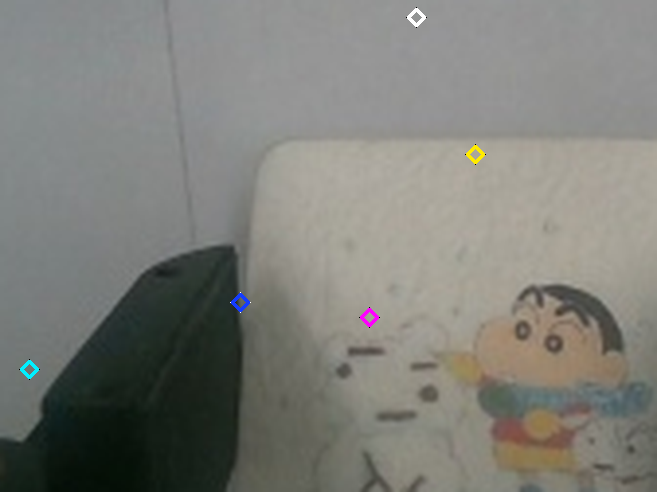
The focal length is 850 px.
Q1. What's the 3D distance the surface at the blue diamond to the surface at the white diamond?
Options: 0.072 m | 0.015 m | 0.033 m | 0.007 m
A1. 0.072 m

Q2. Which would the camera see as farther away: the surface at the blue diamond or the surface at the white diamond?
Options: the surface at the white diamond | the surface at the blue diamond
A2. the surface at the white diamond

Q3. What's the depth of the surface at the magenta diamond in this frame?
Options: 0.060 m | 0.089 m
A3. 0.089 m

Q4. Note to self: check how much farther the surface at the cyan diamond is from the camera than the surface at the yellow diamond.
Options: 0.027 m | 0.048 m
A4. 0.027 m

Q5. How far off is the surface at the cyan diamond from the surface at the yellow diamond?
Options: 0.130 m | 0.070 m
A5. 0.070 m

